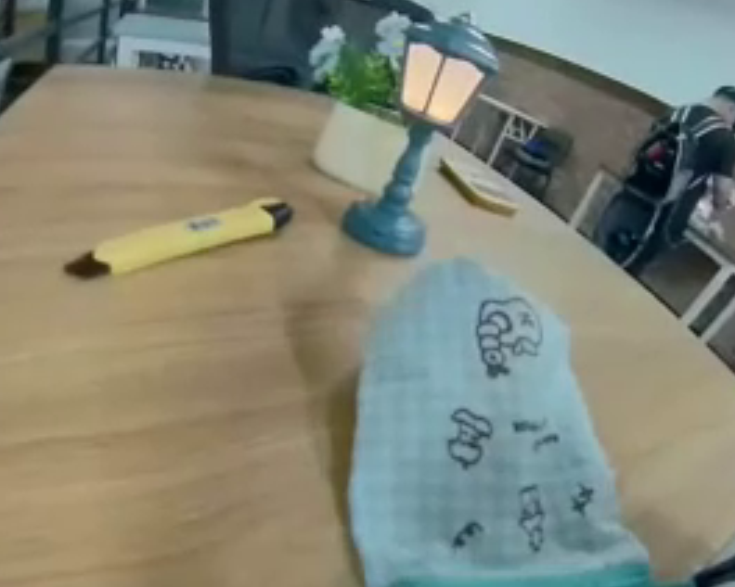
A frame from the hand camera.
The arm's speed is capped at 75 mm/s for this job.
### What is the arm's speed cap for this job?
The arm's speed is capped at 75 mm/s.

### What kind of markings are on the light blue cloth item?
Black line-drawn doodles

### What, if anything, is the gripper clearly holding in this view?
No object can be clearly seen in the gripper's grasp.

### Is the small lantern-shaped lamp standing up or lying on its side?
The lamp is standing upright.

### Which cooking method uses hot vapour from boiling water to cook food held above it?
Steaming

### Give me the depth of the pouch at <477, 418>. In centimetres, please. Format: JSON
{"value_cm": 17.4}

